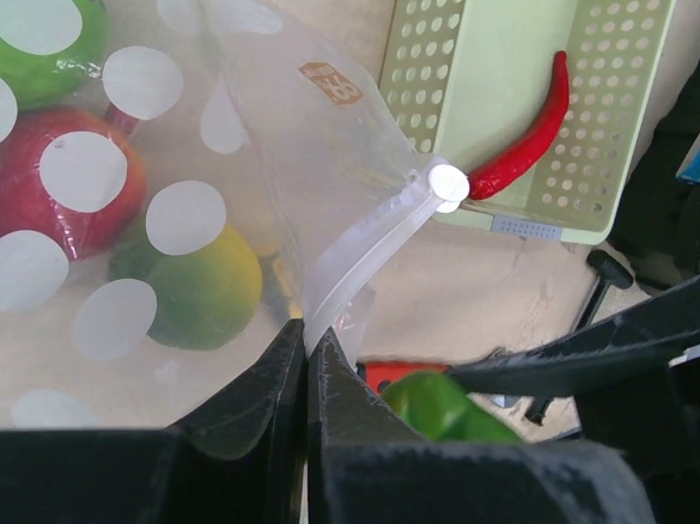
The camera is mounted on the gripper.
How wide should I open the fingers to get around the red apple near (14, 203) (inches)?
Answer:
2.7
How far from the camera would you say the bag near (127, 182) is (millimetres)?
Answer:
236
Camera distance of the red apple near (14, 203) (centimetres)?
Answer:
21.8
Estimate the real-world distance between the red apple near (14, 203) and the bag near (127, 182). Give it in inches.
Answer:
1.8
